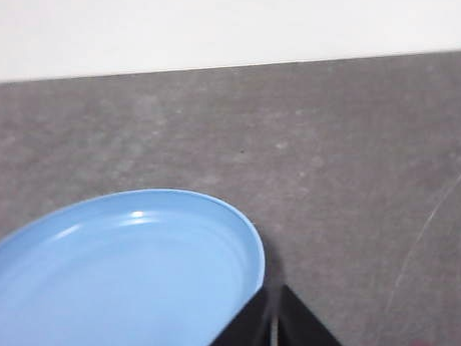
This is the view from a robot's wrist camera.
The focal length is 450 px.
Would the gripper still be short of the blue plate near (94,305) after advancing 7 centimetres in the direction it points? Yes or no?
yes
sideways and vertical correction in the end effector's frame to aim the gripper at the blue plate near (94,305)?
left 11.6 centimetres / down 10.3 centimetres
